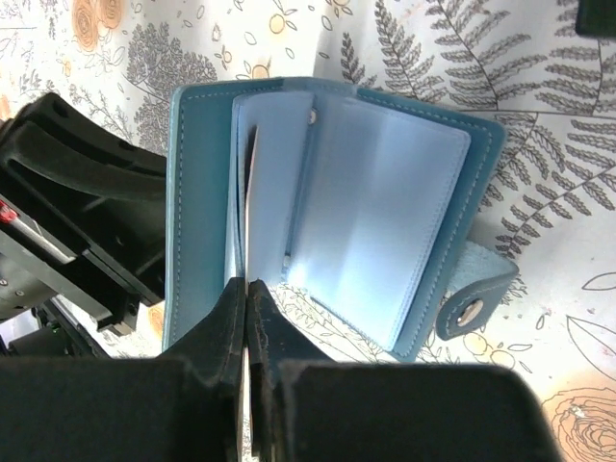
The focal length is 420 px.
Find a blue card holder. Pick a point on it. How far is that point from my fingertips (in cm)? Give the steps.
Where the fingertips would meet: pixel (247, 287), depth ~ 14.9 cm
Blue card holder: pixel (374, 161), depth ~ 15.1 cm
Ahead = object depth - fingertip depth = 15.1 - 14.9 = 0.2 cm
Right of the fingertips ~ 4.6 cm
Down from the fingertips ~ -4.5 cm
Total distance = sqrt(ahead**2 + right**2 + down**2) = sqrt(0.2**2 + 4.6**2 + (-4.5)**2) = 6.4 cm
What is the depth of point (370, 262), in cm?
16.2
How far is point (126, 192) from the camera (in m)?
0.172
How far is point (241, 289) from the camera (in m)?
0.129
